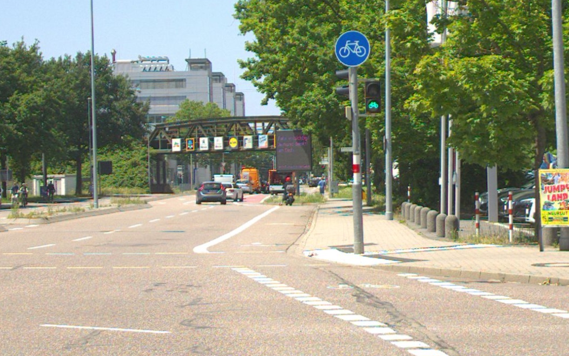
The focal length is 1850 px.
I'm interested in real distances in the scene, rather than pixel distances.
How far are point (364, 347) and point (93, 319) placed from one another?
3896mm

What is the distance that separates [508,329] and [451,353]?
1.98 m

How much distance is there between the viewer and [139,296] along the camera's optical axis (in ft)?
69.1

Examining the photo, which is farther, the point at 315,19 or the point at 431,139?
the point at 315,19

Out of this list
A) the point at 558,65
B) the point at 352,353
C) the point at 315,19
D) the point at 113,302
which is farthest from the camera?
the point at 315,19

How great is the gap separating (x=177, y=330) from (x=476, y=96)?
55.9ft

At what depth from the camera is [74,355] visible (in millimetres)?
14313

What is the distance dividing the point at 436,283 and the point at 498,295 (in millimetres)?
2407

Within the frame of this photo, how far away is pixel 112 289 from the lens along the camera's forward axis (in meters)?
22.1

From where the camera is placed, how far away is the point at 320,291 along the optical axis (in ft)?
70.5

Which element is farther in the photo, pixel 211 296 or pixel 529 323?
pixel 211 296

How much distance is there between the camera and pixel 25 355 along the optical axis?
14.5 meters

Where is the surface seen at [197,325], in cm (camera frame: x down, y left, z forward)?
(133, 79, 1685)

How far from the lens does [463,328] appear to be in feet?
53.0

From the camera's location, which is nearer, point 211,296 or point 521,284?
point 211,296

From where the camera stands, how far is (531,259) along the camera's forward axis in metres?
26.0

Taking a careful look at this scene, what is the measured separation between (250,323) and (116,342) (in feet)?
6.97

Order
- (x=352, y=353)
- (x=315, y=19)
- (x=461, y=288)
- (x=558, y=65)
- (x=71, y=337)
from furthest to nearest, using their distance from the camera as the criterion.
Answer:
(x=315, y=19) > (x=558, y=65) > (x=461, y=288) > (x=71, y=337) > (x=352, y=353)

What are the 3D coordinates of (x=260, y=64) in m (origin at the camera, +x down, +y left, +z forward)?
(-4.07, 0.87, 66.78)

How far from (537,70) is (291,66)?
34.2 m

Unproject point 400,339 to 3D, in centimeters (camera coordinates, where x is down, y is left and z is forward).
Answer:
(132, -95, 1520)

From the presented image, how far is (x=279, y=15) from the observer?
77027 millimetres

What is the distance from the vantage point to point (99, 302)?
66.2 ft
